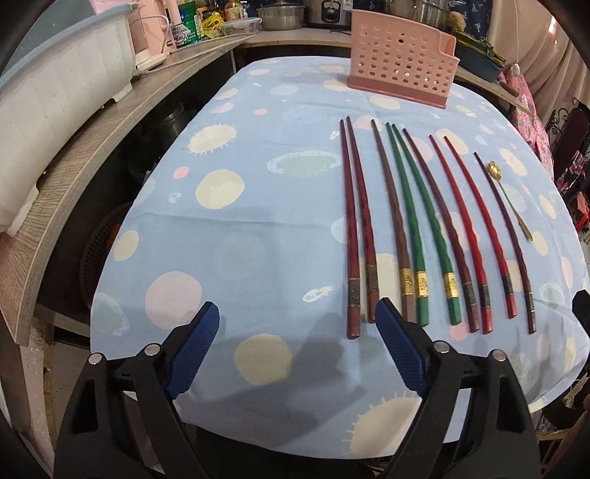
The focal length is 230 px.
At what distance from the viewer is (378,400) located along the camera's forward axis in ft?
0.349

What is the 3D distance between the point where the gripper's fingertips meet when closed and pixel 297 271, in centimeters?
2.8

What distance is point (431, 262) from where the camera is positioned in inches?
6.00

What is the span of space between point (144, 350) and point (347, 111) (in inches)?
12.53

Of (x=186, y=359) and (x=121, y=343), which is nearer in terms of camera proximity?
(x=186, y=359)

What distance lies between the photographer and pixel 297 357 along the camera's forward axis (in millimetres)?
125

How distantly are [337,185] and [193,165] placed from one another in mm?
153

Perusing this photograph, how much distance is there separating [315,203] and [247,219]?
0.185 ft

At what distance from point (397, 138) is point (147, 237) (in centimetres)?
28.6

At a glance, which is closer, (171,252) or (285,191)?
(171,252)

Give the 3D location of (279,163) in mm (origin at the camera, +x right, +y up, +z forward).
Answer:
(-15, 72, 210)

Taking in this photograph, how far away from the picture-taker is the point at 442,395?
4.3cm

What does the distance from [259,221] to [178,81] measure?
29.8 cm

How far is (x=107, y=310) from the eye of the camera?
0.138 meters

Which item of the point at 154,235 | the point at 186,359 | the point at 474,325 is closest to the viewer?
the point at 186,359

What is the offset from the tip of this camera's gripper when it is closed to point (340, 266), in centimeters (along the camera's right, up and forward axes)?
(3.2, 1.5, 2.5)

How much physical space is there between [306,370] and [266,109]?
299 mm

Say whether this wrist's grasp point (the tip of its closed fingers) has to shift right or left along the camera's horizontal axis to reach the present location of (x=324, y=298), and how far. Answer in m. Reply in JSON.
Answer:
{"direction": "right", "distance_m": 0.019}

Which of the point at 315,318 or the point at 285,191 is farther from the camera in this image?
the point at 285,191

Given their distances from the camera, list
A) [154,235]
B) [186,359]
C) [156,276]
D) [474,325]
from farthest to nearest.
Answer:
[154,235], [156,276], [474,325], [186,359]

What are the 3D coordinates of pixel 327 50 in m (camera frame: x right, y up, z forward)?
(0.091, 0.537, 0.474)

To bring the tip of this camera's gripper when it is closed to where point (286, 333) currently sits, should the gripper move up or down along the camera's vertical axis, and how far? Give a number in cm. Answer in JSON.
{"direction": "down", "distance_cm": 2.4}

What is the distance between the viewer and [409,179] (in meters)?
0.196

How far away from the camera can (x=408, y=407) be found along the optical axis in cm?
10.1

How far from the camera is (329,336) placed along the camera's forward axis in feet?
0.430

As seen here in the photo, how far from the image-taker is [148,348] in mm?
66

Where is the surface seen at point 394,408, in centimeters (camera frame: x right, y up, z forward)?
(6.2, -10.6, 10.2)
